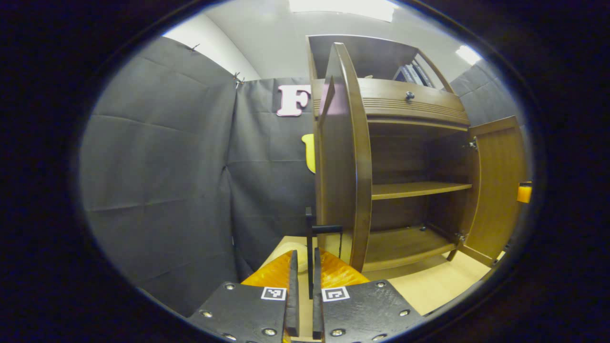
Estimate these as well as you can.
range the spot at pixel (x=390, y=264) to the open brown wooden shoe cabinet at (x=419, y=156): 24.9 in.
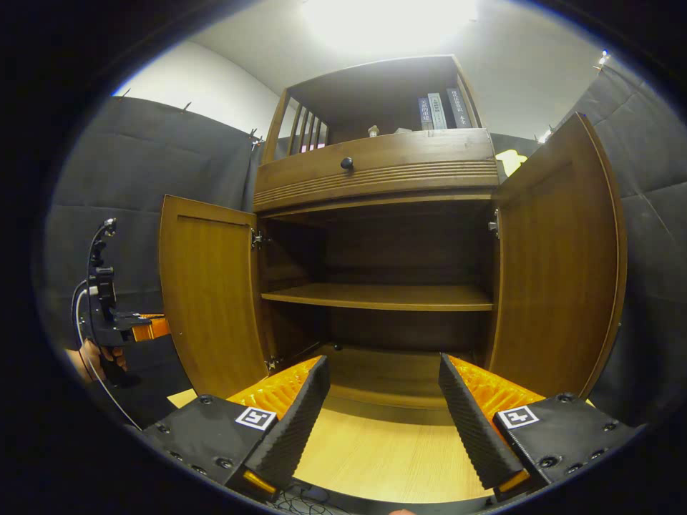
range the spot at pixel (x=454, y=401) to the cabinet at (x=383, y=172): 16.8 in.
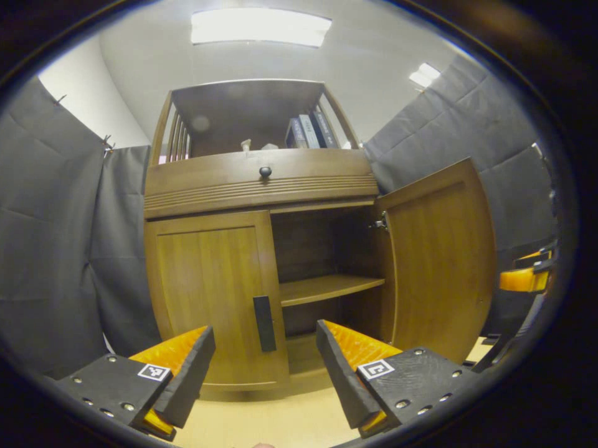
range the spot at pixel (x=167, y=364) to the spot at pixel (x=365, y=346): 4.7 in.
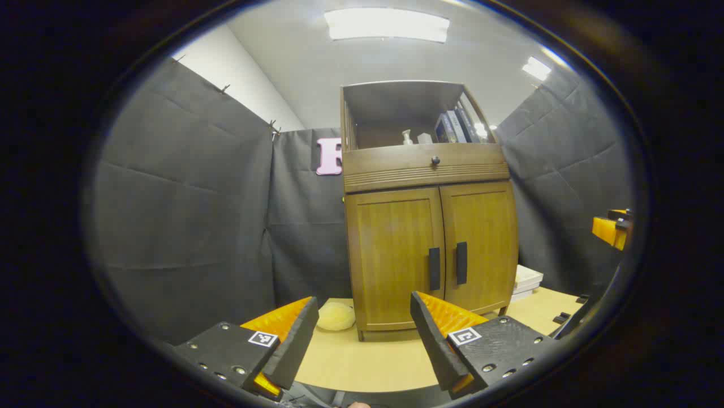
range the spot at pixel (x=405, y=313) to the spot at pixel (x=296, y=296): 37.3 in.
